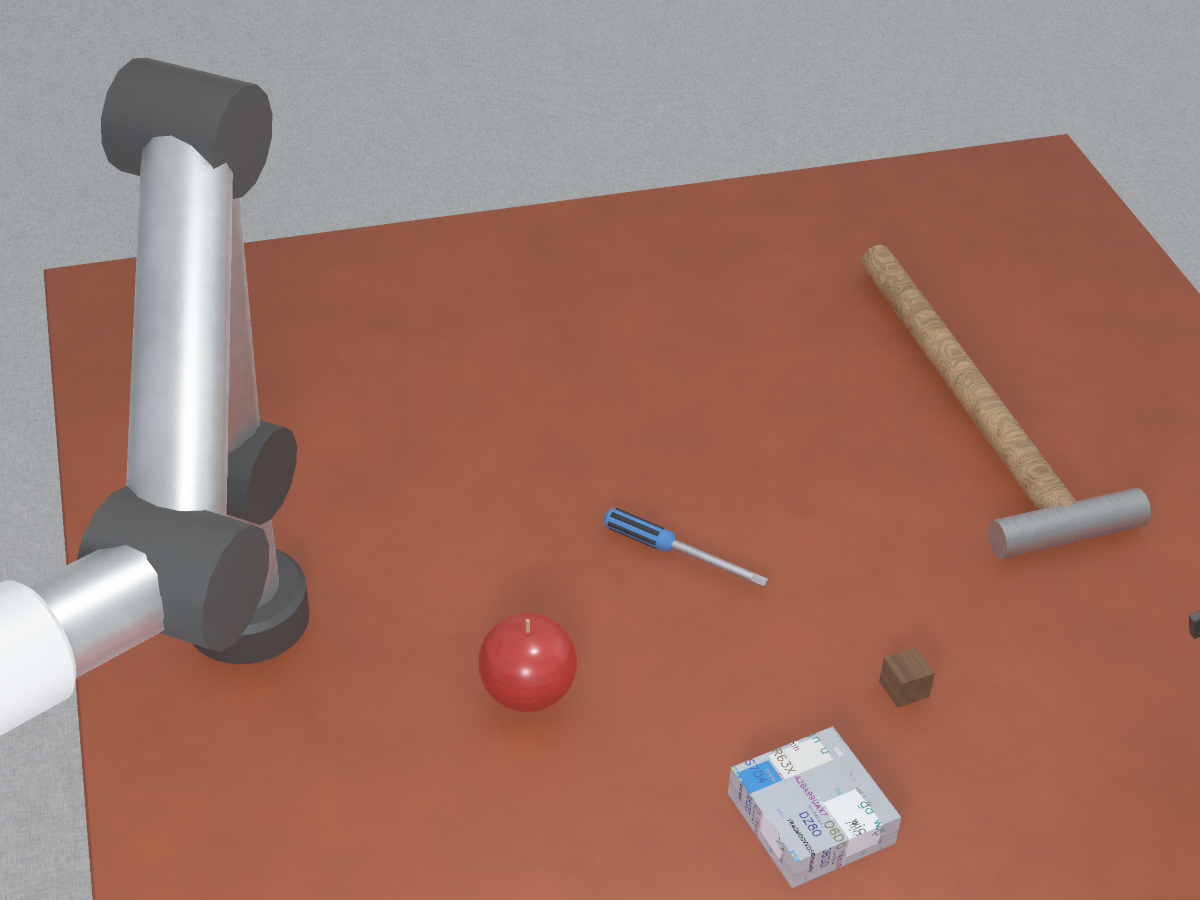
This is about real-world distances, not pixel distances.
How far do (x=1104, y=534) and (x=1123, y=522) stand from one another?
0.015 meters

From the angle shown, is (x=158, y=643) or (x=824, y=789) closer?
(x=824, y=789)

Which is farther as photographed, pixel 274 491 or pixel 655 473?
pixel 655 473

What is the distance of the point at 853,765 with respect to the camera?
1.068 meters

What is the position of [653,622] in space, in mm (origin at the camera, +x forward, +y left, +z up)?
(1183, -35, -112)

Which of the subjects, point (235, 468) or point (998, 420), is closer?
point (235, 468)

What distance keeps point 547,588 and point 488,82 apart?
231.4cm

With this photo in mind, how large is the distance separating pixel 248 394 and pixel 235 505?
6.7 centimetres

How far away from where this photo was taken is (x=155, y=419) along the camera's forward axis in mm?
839

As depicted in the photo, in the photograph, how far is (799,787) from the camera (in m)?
1.055

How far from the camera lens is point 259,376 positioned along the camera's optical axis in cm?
135.4

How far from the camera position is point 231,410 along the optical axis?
103.0 cm

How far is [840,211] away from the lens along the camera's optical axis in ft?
5.024

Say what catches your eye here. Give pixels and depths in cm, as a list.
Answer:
- block (906,677): 112.5 cm
- hammer (1004,434): 129.4 cm

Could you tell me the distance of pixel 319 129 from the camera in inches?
127.75

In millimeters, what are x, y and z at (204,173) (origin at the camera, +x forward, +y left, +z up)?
(903, 196, 137)

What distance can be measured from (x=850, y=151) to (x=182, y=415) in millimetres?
2536

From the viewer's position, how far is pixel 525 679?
3.574 feet
